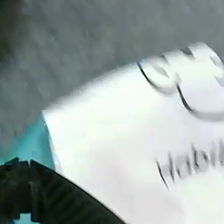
how far is it the white folded shirt near (128,141) to the looping line drawing near (183,88)
Give it in centimetres. A rough figure will do. Answer: 5 centimetres
What's the spatial distance between the spot at (49,16) and the spot at (96,7) in centimetres? A rough figure will do. Answer: 3 centimetres
Please verify whether the lens is less than 60 centimetres from the white folded shirt near (128,141). Return a boolean. Answer: True
In this picture, how far from the camera is the looping line drawing near (183,88) in centimetres? A rough figure will do. Answer: 26 centimetres
Give the depth of the spot at (48,83) relative to the camera. Give it in centimetres. A rough figure will do. Answer: 27 centimetres
